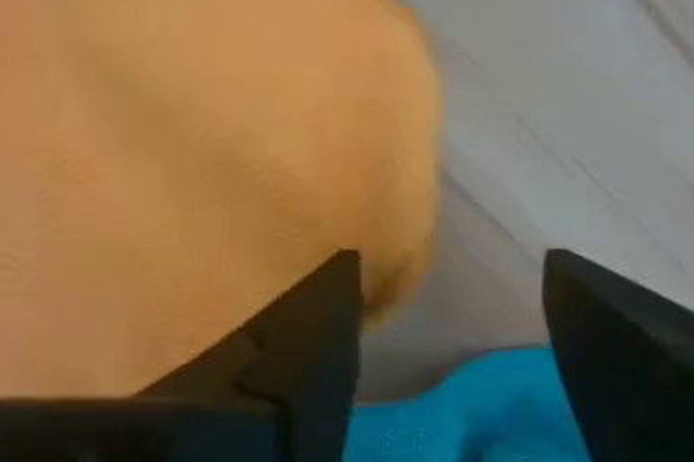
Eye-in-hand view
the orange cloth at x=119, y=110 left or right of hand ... left
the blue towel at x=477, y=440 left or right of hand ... right
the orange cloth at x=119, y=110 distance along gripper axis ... 5.2 cm
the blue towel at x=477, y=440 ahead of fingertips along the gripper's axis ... 3.4 cm
